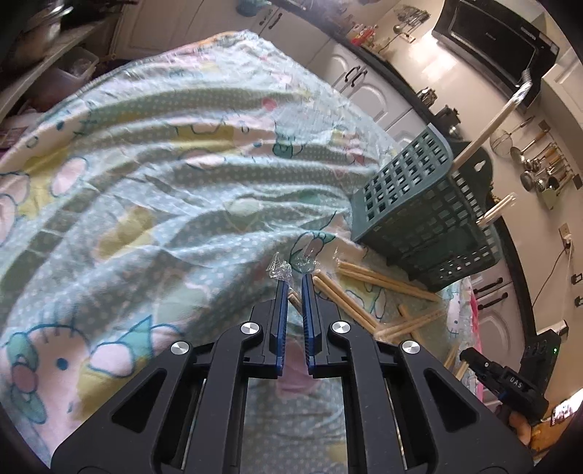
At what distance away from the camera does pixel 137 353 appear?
0.227 ft

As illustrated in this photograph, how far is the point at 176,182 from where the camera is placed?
5.00 inches

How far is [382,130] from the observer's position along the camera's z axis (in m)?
0.532

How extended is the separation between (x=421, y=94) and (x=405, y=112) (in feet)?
1.362

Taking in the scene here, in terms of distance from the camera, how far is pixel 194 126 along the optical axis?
154mm

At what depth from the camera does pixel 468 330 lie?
1.026 ft

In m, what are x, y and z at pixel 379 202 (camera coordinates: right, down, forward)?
(0.082, -0.028, 0.197)

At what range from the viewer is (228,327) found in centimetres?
10.4

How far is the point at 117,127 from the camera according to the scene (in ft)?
0.371

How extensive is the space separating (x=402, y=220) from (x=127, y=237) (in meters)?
0.201

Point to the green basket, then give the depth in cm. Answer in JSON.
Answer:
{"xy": [412, 204], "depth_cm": 16.4}

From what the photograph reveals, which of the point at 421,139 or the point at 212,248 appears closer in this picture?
the point at 212,248

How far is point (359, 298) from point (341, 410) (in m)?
0.091

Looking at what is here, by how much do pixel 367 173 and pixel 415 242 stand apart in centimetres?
13.1

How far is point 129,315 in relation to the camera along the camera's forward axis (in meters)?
0.077

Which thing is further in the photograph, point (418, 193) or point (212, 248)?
point (418, 193)

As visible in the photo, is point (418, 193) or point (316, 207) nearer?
point (418, 193)

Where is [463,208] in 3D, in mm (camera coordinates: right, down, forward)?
(149, -21, 152)
